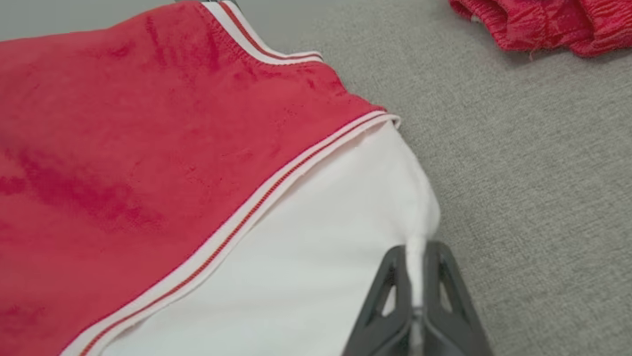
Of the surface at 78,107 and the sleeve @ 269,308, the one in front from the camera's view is the sleeve @ 269,308.
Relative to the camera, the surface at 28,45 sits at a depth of 27 centimetres.
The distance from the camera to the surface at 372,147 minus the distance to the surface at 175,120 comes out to -6 centimetres.
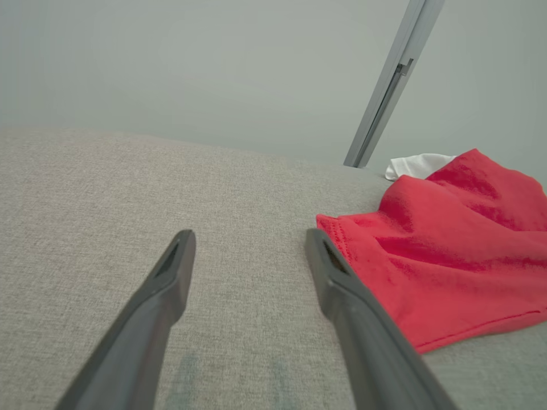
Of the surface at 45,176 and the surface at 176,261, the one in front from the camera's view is the surface at 176,261.
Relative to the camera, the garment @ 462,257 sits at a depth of 23 centimetres.
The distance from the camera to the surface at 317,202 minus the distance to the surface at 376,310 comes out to 23 centimetres.
